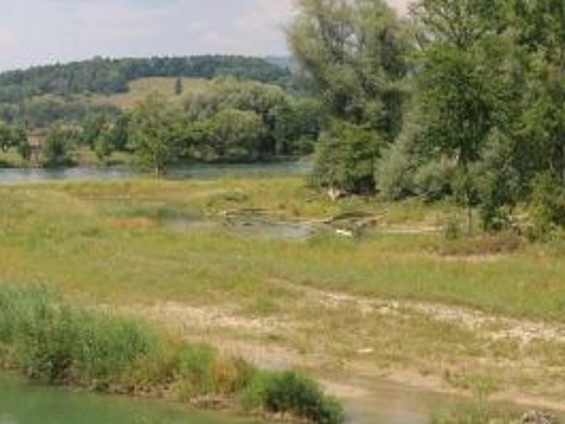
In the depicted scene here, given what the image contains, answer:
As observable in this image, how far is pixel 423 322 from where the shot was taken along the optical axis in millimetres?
33732

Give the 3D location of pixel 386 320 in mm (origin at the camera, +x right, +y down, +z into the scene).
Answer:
(3021, 3183, 34341)

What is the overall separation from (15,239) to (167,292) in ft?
48.0

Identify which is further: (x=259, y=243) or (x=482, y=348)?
(x=259, y=243)

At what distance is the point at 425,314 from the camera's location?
1372 inches

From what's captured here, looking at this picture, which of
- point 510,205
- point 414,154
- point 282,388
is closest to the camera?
point 282,388

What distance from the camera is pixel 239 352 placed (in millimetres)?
30486

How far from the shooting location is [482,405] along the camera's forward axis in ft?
81.4

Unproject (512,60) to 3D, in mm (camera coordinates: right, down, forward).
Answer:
(10045, -6656, 52565)

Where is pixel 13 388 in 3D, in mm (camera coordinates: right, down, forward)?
(-6586, 4360, 27858)

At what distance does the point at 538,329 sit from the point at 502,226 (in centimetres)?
1927

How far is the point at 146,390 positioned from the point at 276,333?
668cm

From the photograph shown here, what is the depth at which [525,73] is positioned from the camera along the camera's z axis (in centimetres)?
5249

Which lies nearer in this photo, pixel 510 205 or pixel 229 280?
pixel 229 280

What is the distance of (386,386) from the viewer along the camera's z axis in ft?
92.6

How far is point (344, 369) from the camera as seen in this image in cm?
2973

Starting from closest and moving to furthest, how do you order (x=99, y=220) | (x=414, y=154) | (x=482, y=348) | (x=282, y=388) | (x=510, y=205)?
(x=282, y=388) < (x=482, y=348) < (x=510, y=205) < (x=99, y=220) < (x=414, y=154)

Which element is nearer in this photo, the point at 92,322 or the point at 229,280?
the point at 92,322

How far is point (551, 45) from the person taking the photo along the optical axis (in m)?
52.0

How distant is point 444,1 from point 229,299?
34853 mm

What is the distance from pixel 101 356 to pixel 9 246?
2317cm

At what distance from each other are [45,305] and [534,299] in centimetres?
1516

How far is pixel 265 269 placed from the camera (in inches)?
1706
